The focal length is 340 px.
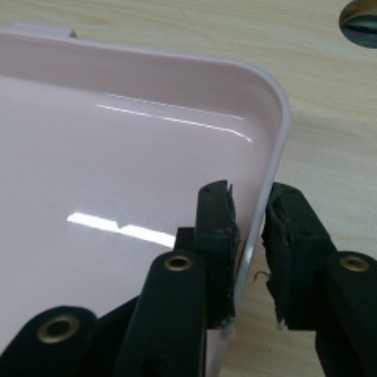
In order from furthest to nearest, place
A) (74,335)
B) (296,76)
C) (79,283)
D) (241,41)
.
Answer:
(241,41)
(296,76)
(79,283)
(74,335)

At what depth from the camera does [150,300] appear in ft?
0.201

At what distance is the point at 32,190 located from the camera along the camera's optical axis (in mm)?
190

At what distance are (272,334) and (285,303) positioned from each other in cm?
11.5

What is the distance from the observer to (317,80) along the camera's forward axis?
8.80 inches

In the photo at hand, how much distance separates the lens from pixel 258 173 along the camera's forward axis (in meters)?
0.161

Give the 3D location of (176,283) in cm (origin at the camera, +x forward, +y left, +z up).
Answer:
(6.6, 0.2, -1.8)

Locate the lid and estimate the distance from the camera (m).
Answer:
(42, 189), 0.189 m

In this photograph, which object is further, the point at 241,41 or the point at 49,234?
the point at 241,41

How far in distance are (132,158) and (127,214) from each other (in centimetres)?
3.0

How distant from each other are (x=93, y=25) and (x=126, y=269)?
21.9 centimetres

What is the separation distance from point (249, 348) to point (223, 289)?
120 mm

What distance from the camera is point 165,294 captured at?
63 mm

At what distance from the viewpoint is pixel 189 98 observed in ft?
0.569

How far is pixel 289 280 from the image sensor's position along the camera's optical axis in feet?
0.243

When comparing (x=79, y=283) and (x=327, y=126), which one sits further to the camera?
(x=327, y=126)

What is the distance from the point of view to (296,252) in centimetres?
7.3

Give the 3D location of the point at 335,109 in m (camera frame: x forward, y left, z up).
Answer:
(0.214, -0.095, 0.051)
